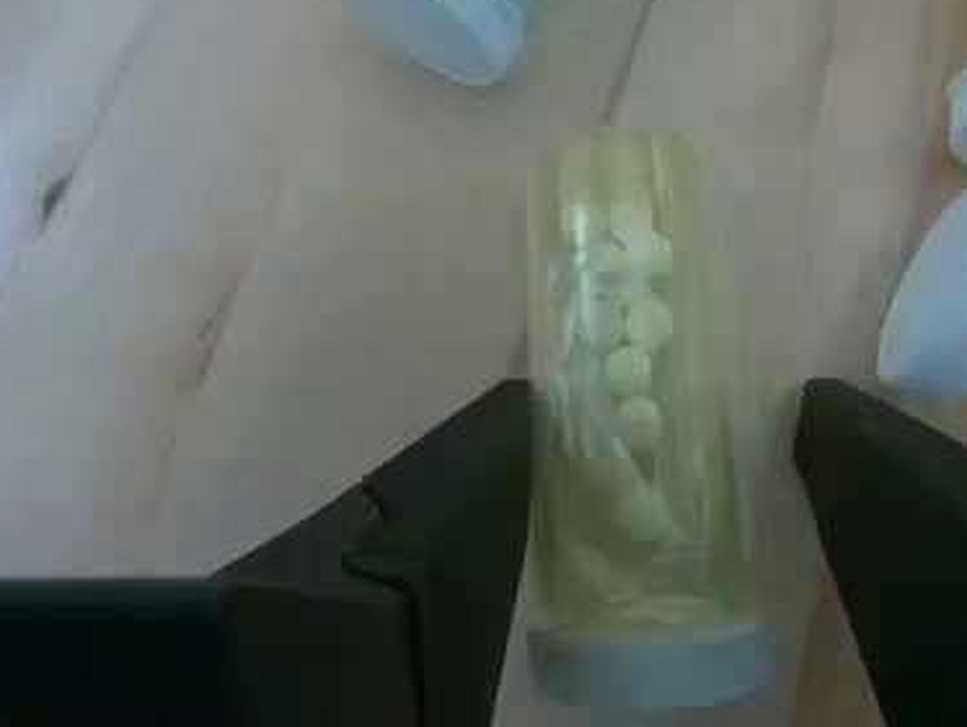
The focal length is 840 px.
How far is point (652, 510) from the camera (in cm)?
8.8
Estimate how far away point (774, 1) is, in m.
0.104
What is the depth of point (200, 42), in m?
0.109
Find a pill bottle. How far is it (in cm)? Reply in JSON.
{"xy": [650, 645], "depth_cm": 8.3}
